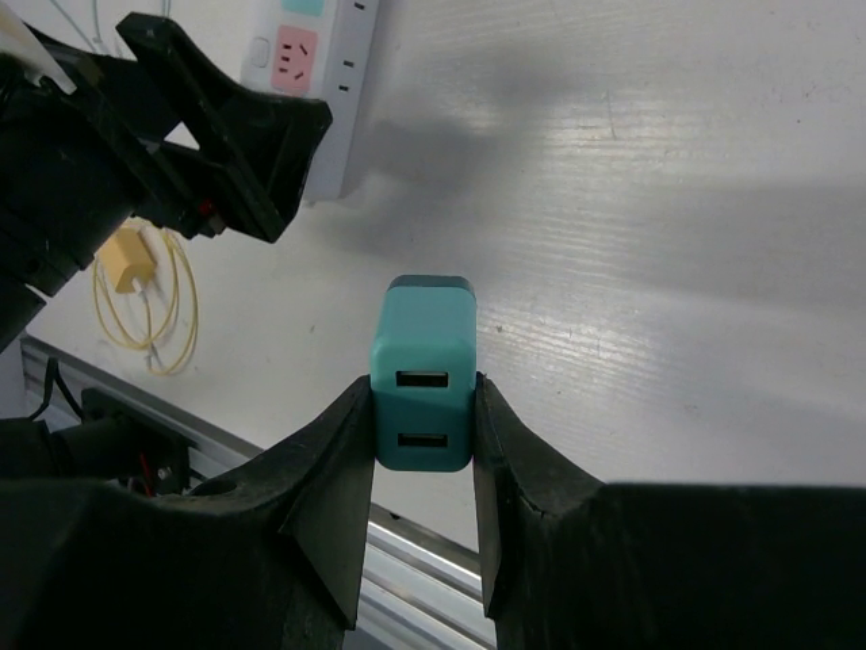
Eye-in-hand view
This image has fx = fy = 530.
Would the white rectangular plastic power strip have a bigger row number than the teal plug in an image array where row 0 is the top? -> No
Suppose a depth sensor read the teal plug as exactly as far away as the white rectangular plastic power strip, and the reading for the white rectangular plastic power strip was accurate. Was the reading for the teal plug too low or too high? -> Too high
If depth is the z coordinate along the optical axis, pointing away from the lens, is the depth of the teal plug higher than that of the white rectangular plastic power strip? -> No
